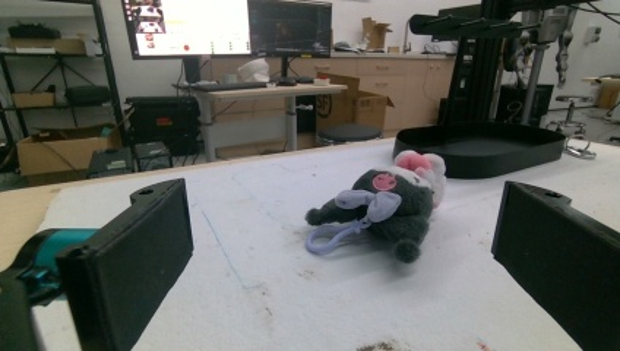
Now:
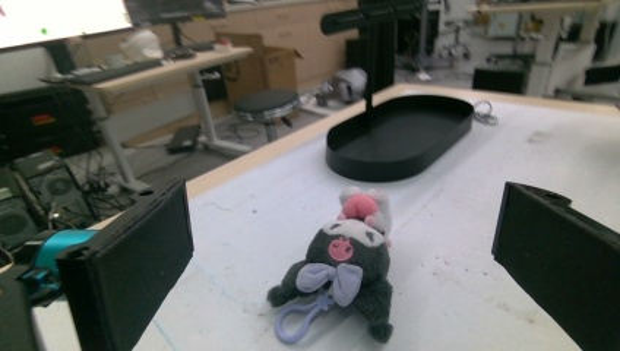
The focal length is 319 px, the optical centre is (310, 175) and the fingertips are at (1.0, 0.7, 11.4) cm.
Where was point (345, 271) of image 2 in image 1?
[384, 196]
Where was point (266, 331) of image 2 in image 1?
[298, 242]
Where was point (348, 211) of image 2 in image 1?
[400, 163]
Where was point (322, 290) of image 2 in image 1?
[358, 216]
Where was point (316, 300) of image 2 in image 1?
[350, 224]
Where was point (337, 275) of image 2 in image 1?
[375, 198]
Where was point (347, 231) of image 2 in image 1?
[394, 170]
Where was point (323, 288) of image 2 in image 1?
[359, 215]
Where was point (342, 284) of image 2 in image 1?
[378, 204]
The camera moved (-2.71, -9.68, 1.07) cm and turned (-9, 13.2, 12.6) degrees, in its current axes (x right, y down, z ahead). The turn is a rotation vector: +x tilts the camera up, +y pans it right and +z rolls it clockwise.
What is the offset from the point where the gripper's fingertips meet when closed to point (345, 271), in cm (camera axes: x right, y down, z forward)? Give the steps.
Same point in image 1: (384, 196)
Lens distortion: small
With the camera's turn undone = (384, 196) rotated by (9, -13.2, -12.6) degrees = (307, 138)
Disparity in y = 138 - 271 = -133 px
Pixels from centre = 138 - 175 = -37 px
Depth = (focal length · move down - pixels from centre · move ahead) / disparity = (319 · (-9.68) - (-37) · 1.07) / (-133) = (-3087.92 - (-39.59)) / (-133) = -3048.33 / (-133) = 22.9 cm
Right of the camera = (x - centre x) · depth / focal length = (345 - 310) · 22.9 / 319 = 2.5 cm
Down from the camera = (y - centre y) · depth / focal length = (271 - 175) · 22.9 / 319 = 6.9 cm
From the fingertips = (right, down, depth) - fingertips = (2.5, 6.9, 22.9) - (1.0, 0.7, 11.4) = (1.5, 6.2, 11.5) cm
If I closed now, would that point be between the fingertips? no
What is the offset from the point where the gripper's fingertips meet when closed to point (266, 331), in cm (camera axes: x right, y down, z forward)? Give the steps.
Same point in image 1: (298, 242)
Lens distortion: small
With the camera's turn undone = (298, 242) rotated by (9, -13.2, -12.6) degrees = (234, 202)
Disparity in y = 202 - 331 = -129 px
Pixels from centre = 202 - 175 = 27 px
Depth = (focal length · move down - pixels from centre · move ahead) / disparity = (319 · (-9.68) - 27 · 1.07) / (-129) = (-3087.92 - 28.89) / (-129) = -3116.81 / (-129) = 24.2 cm
Right of the camera = (x - centre x) · depth / focal length = (266 - 310) · 24.2 / 319 = -3.3 cm
Down from the camera = (y - centre y) · depth / focal length = (331 - 175) · 24.2 / 319 = 11.8 cm
From the fingertips = (right, down, depth) - fingertips = (-3.3, 11.8, 24.2) - (1.0, 0.7, 11.4) = (-4.3, 11.1, 12.8) cm
If I closed now, would that point be between the fingertips? no
